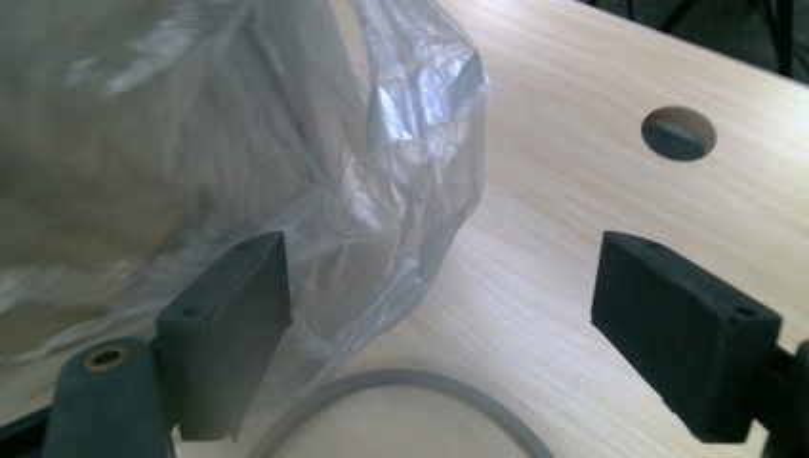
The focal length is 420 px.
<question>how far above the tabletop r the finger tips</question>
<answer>The drop is 16.9 cm.</answer>
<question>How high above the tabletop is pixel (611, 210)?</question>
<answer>Its height is 0.0 cm.</answer>
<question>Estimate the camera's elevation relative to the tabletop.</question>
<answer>It's 27.4 cm up.</answer>
